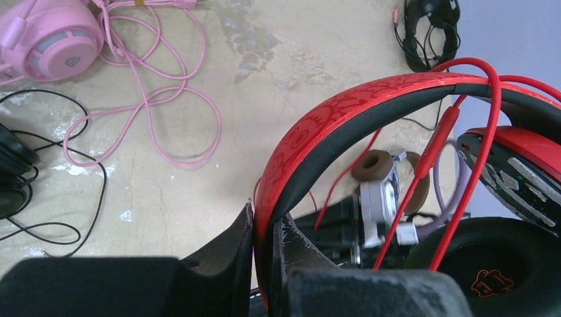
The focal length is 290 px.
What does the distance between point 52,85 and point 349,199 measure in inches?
16.05

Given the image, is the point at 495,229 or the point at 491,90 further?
the point at 495,229

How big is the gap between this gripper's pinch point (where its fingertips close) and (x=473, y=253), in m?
0.116

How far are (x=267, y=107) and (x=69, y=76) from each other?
0.283 m

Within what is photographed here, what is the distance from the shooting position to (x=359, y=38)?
58.8cm

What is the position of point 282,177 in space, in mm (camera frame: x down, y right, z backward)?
(6, -1, -107)

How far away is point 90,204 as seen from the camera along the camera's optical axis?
39.3cm

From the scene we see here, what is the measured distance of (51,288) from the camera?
0.103ft

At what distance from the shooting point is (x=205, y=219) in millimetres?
467

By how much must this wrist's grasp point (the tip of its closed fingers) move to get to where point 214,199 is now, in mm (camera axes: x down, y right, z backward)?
(39, -109, -323)

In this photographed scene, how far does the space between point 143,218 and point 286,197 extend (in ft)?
1.270

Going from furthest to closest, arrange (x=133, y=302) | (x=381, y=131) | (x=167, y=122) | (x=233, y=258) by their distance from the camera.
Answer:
(x=381, y=131) → (x=167, y=122) → (x=233, y=258) → (x=133, y=302)

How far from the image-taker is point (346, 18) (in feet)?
1.870

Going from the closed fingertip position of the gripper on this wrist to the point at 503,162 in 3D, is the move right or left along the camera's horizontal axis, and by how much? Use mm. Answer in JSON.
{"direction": "right", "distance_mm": 112}

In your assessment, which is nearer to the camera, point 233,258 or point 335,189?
point 233,258

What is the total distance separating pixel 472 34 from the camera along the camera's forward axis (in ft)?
2.300

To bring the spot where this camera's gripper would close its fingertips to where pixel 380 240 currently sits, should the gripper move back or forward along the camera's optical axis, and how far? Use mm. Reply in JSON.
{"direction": "forward", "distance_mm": 166}

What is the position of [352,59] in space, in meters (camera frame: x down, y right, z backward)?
(-0.209, 0.140, -0.583)

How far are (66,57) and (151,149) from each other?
0.154 metres

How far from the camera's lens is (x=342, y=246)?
0.329 meters

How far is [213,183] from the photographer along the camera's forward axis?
0.469 m

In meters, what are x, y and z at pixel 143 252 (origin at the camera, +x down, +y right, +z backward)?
(0.138, -0.214, -0.427)

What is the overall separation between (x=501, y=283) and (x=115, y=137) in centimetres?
44.7

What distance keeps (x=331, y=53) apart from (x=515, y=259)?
0.491 metres

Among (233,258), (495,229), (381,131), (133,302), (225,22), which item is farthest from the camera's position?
(381,131)

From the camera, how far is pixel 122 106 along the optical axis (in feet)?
1.323

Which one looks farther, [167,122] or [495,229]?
[167,122]
